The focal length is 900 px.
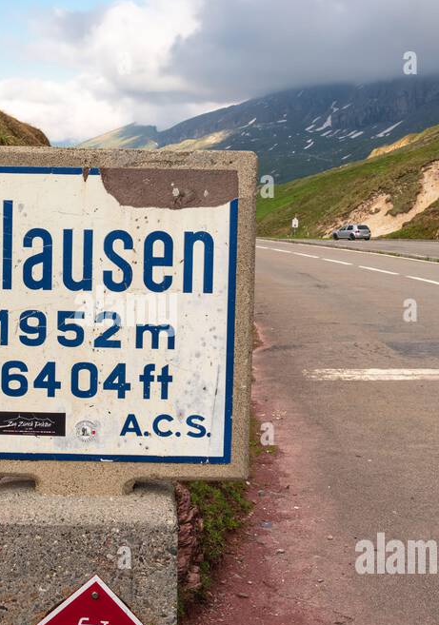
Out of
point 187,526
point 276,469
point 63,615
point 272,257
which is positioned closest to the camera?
point 63,615

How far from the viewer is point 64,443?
272cm

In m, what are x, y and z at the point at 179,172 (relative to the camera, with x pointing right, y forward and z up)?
(-0.12, 2.71, 0.42)

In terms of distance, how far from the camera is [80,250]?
269 cm

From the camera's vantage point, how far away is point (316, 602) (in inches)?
222

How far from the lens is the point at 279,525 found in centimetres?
683

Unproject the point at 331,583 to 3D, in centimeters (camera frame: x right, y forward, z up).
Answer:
(73, 588, -177)

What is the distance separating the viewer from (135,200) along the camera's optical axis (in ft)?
8.85

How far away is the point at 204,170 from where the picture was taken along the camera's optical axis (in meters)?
2.72

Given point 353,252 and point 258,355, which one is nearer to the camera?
point 258,355

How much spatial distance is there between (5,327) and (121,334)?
36cm

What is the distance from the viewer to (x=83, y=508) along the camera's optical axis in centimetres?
266

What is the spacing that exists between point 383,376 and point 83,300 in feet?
30.1

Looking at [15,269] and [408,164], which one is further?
[408,164]

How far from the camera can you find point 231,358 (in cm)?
277

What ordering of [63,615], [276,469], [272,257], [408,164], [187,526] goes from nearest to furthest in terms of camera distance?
1. [63,615]
2. [187,526]
3. [276,469]
4. [272,257]
5. [408,164]

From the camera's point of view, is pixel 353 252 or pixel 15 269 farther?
pixel 353 252

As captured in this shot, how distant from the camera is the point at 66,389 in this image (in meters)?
2.72

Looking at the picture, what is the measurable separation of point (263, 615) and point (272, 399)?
501 centimetres

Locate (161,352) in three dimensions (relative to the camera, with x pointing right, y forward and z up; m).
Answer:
(-0.18, 2.75, -0.12)

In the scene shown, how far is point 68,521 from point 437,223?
58.5m

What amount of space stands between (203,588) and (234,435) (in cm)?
311

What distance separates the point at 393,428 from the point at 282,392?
1789mm
